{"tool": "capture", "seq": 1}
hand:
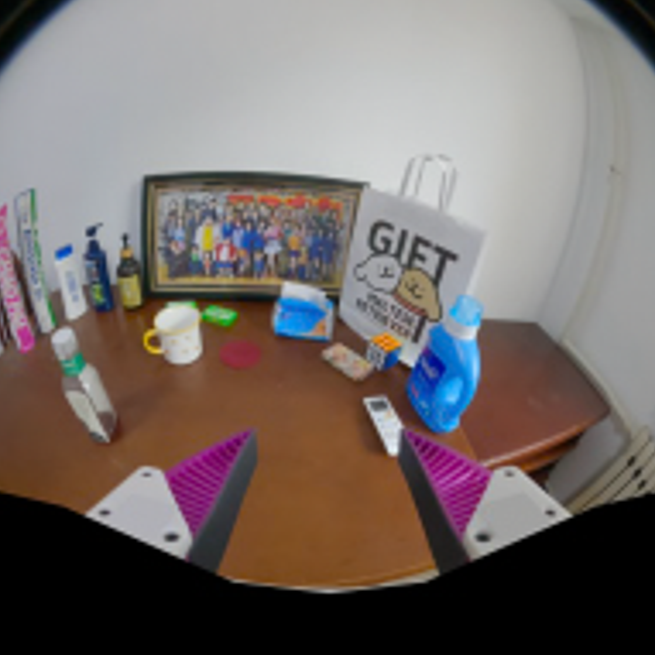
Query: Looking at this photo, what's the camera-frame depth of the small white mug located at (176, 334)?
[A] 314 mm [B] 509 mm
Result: B
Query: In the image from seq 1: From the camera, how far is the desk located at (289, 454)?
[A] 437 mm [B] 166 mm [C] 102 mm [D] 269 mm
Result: A
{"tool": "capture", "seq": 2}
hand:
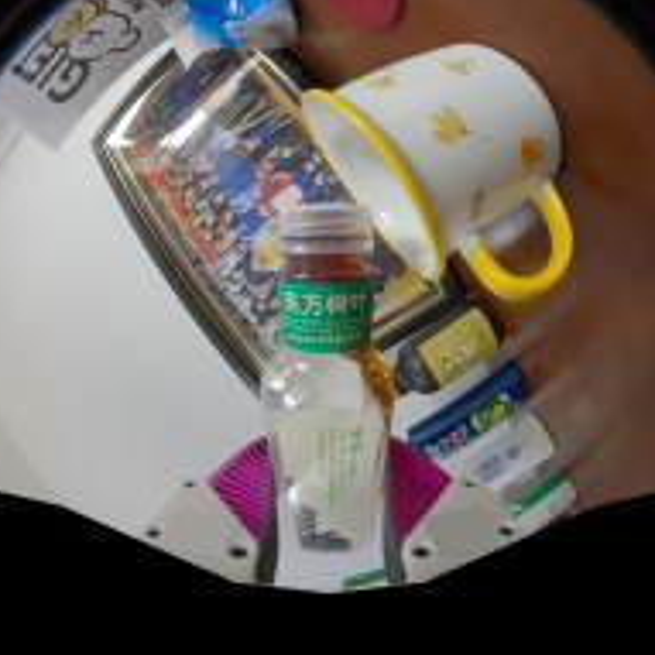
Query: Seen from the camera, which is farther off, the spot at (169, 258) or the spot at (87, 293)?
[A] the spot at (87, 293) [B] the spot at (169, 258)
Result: A
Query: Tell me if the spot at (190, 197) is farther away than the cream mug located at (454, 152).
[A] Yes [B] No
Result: A
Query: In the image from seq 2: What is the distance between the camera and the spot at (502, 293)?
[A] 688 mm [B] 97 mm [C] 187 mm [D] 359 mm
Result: B
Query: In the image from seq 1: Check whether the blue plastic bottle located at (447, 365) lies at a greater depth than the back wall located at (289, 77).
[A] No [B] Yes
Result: A
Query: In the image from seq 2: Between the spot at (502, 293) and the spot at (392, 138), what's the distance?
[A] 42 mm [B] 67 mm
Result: B
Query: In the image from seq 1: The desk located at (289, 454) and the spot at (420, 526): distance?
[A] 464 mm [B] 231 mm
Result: B
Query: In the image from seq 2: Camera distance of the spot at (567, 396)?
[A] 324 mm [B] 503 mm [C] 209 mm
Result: C
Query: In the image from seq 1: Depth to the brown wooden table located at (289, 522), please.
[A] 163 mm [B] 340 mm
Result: B
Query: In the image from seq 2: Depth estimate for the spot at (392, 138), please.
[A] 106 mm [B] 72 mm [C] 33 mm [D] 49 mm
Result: B
